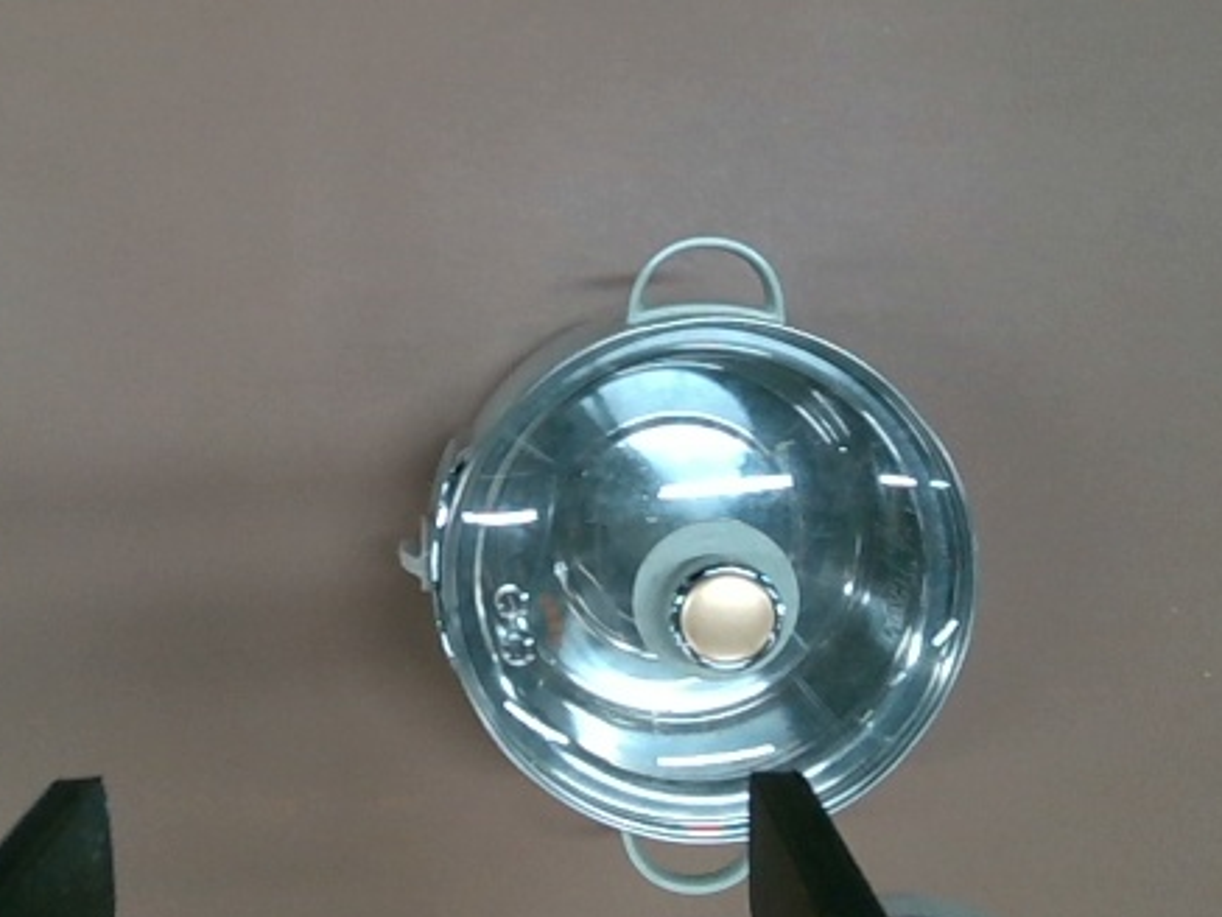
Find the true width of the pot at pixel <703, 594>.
25.5 cm
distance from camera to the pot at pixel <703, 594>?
44.7 cm
